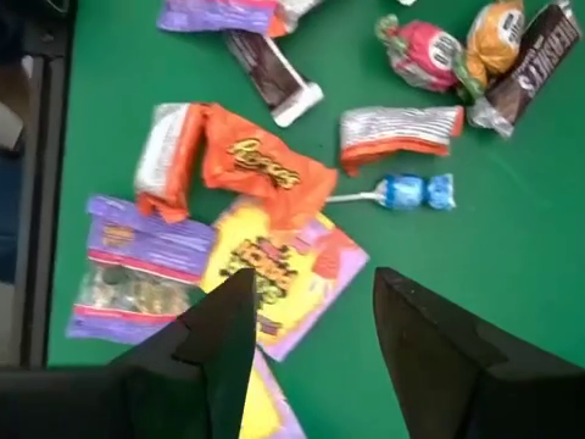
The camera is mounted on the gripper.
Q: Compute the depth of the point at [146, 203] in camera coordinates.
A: 0.206 m
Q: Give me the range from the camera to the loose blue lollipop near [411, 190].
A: 0.217 m
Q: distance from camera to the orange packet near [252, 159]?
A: 0.216 m
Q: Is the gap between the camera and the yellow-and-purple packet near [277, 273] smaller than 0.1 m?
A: No
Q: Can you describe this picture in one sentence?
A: A black two-fingered gripper is held over a green surface scattered with wrapped candies.
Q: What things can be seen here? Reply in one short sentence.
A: There are orange, purple and yellow candy packets, brown-wrapped bars, lollipops and two black gripper fingers on or above a green surface.
